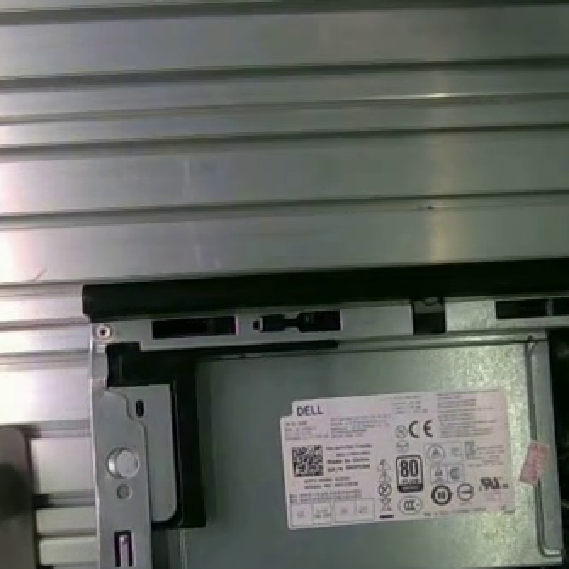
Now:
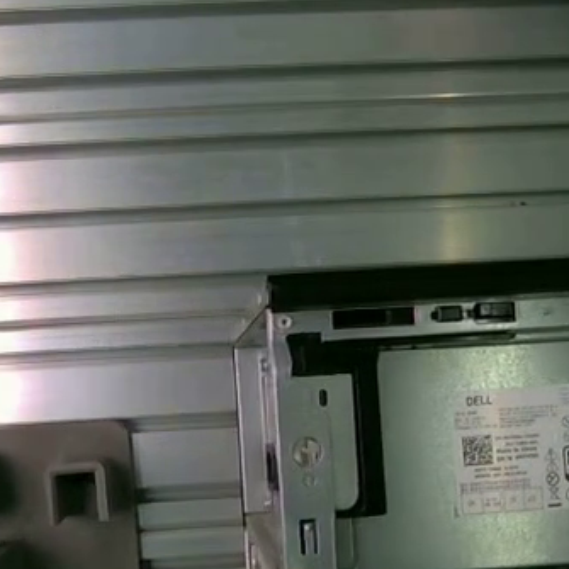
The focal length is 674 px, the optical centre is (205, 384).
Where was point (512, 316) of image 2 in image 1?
[336, 325]
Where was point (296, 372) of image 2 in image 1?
[111, 383]
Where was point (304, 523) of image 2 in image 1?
[119, 536]
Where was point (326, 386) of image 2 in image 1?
[143, 396]
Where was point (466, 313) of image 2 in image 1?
[289, 322]
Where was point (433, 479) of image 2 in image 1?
[262, 490]
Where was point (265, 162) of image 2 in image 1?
[166, 166]
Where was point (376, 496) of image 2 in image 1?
[194, 508]
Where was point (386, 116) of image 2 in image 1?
[289, 120]
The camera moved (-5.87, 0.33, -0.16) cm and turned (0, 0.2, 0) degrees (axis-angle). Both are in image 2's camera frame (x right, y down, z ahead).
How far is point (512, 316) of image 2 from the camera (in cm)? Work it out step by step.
Match in image 1: (336, 325)
Lens distortion: small
Corrected for the turn = (336, 325) rotated by (0, -0.2, 0) degrees = (334, 325)
Shift in x = 334 - 512 = -178 px
Pixels from centre = 334 - 205 = 129 px
Depth = (focal length * move right - pixels from centre * move ahead) / shift = (674 * (-5.87) - 129 * (-0.16)) / (-178) = (-3956.38 - (-20.64)) / (-178) = -3935.74 / (-178) = 22.1 cm
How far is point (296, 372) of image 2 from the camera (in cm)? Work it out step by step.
Match in image 1: (111, 383)
Lens distortion: small
Corrected for the turn = (111, 383) rotated by (0, -0.2, 0) degrees = (109, 383)
Shift in x = 109 - 296 = -187 px
Pixels from centre = 109 - 205 = -96 px
Depth = (focal length * move right - pixels from centre * move ahead) / shift = (674 * (-5.87) - (-96) * (-0.16)) / (-187) = (-3956.38 - 15.36) / (-187) = -3971.74 / (-187) = 21.2 cm
